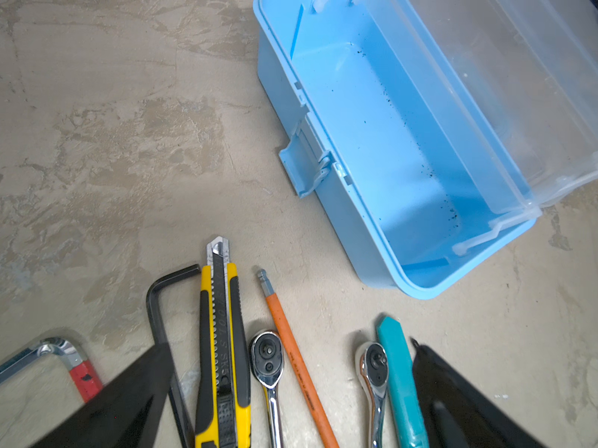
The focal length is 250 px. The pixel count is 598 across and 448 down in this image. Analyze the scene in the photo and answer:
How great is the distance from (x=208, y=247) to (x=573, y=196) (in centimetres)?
45.1

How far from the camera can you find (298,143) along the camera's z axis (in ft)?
0.714

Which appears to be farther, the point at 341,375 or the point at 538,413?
the point at 538,413

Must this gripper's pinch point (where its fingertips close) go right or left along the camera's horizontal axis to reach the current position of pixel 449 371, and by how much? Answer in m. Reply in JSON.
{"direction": "right", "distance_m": 0.049}

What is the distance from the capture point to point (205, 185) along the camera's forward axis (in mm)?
230

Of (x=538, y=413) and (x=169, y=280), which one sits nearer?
(x=169, y=280)

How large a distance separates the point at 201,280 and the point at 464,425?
7.46 inches

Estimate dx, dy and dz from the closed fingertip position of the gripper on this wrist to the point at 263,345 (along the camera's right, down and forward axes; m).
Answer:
(-0.024, 0.040, 0.100)

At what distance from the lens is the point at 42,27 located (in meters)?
0.230

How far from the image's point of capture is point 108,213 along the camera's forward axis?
0.206 metres

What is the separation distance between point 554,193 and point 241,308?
0.258m

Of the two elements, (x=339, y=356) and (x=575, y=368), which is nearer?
(x=339, y=356)

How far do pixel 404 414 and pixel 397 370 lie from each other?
3.0 centimetres

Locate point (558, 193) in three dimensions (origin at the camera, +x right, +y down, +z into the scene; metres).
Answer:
(0.200, -0.023, 0.199)

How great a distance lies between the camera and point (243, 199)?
0.235 metres

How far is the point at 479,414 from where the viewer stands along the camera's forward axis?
0.212 ft

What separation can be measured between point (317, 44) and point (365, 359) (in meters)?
0.310

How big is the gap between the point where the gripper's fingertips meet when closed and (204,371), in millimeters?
121

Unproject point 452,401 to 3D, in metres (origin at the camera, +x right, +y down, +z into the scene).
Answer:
(0.044, 0.048, 0.075)

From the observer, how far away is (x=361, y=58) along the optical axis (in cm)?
30.8

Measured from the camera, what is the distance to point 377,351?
21.5 centimetres

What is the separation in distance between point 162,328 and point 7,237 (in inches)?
5.41

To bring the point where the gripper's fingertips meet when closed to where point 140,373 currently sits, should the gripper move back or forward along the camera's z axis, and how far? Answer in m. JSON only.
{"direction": "back", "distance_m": 0.018}

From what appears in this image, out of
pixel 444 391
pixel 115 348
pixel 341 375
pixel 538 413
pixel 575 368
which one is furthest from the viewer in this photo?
pixel 575 368

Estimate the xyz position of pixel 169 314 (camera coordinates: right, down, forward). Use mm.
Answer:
(-104, 67, 199)

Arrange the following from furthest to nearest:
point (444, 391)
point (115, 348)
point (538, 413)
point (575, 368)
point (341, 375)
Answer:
point (575, 368) → point (538, 413) → point (341, 375) → point (115, 348) → point (444, 391)

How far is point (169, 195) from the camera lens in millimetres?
221
